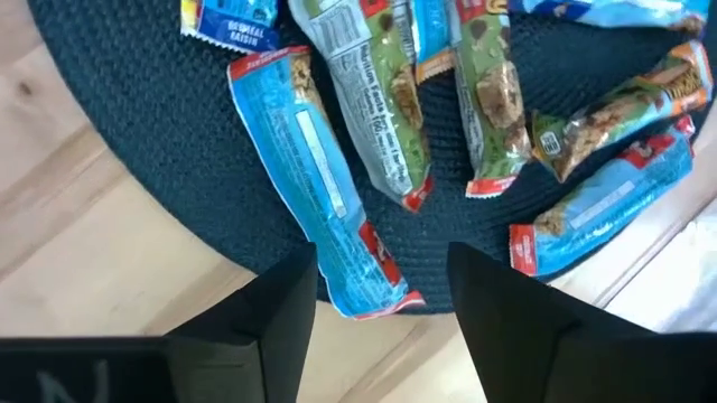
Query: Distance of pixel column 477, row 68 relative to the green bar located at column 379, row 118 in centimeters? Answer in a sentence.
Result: The distance from the green bar located at column 379, row 118 to pixel column 477, row 68 is 5.4 centimetres.
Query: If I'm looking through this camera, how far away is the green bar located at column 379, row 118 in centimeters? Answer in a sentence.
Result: The green bar located at column 379, row 118 has a depth from the camera of 15.5 centimetres.
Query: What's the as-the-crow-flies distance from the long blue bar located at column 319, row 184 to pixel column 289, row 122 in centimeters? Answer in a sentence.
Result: A string stretched from the long blue bar located at column 319, row 184 to pixel column 289, row 122 would measure 2.7 centimetres.
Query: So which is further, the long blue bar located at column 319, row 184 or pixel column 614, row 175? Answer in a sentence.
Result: In terms of distance to the camera, between the long blue bar located at column 319, row 184 and pixel column 614, row 175 the larger belongs to pixel column 614, row 175.
